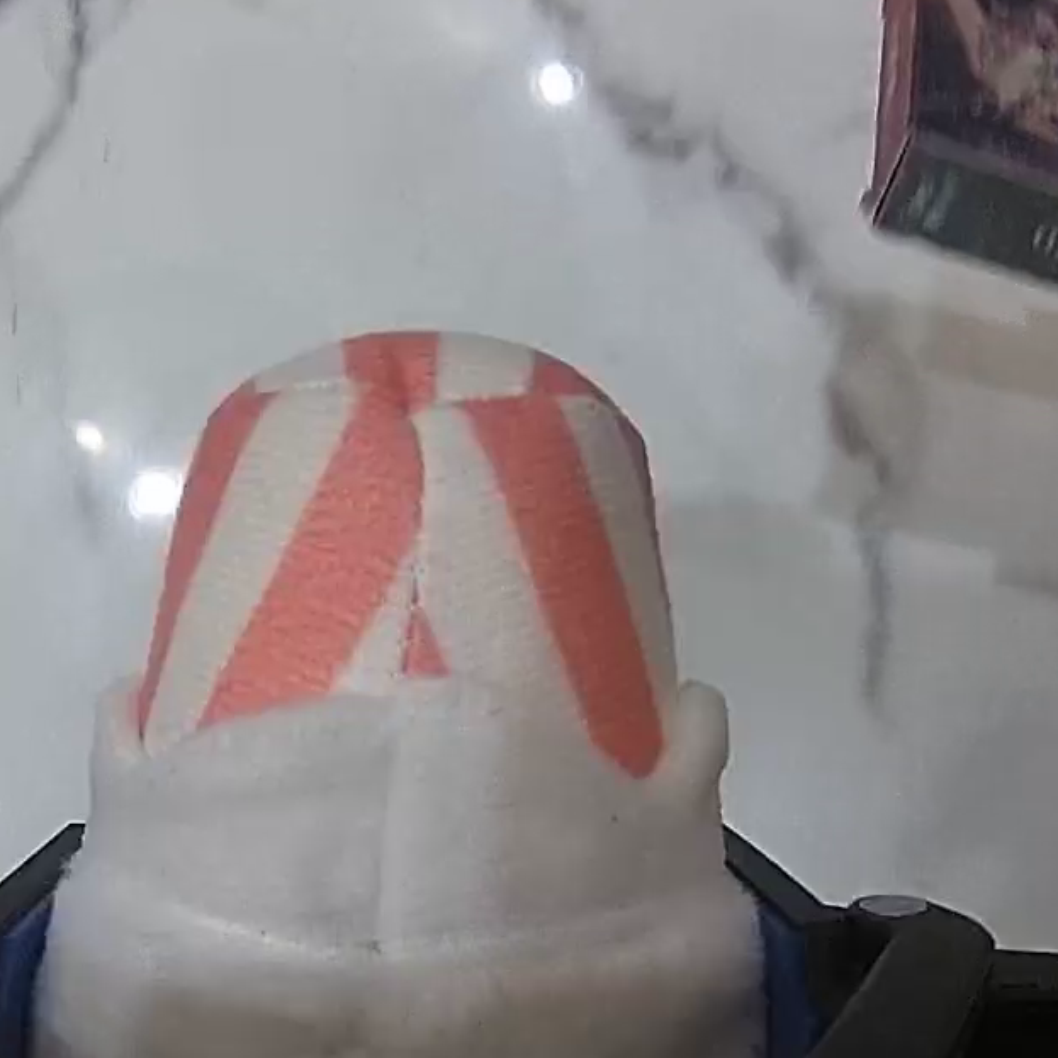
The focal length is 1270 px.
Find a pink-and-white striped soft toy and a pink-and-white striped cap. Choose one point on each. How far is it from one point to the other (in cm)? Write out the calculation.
Pink-and-white striped soft toy: pixel (401, 919), depth ≈ 9.6 cm
Pink-and-white striped cap: pixel (401, 506), depth ≈ 10.9 cm
Gap in the image plane ≈ 3.3 cm
Depth gap = 10.9 - 9.6 = 1.3 cm
Straight-line distance = √(gap in the image plane² + depth gap²) = √(3.3² + 1.3²) = 3.5 cm
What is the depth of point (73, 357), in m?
0.33
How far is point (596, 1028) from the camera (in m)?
0.10
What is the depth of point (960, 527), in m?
0.27
